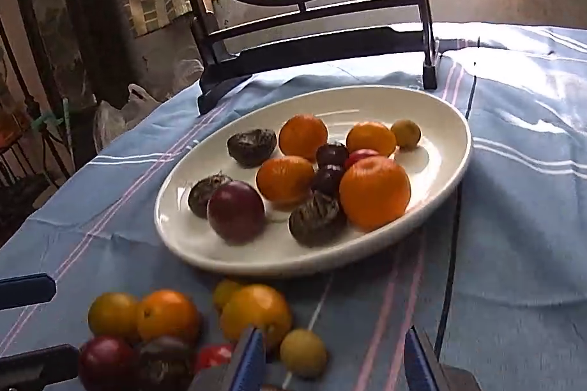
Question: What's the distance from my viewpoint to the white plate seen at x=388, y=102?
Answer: 36.0 centimeters.

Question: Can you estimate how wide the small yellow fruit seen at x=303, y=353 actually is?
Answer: 2.4 centimeters.

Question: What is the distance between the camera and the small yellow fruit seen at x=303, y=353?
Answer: 18.2 centimeters.

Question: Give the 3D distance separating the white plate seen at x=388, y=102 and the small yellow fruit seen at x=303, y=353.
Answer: 26.5 centimeters.

